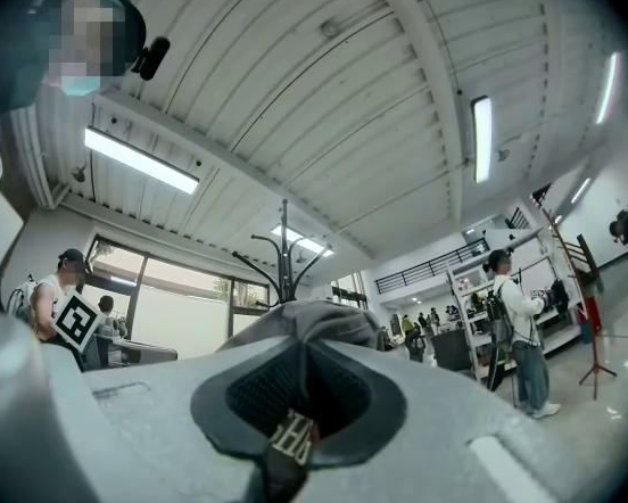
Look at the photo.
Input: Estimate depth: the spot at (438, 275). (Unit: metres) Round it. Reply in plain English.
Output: Looks like 5.2 m.
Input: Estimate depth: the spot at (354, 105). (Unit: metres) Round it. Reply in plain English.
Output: Looks like 1.2 m.
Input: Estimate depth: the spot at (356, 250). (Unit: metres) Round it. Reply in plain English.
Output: Looks like 3.2 m.
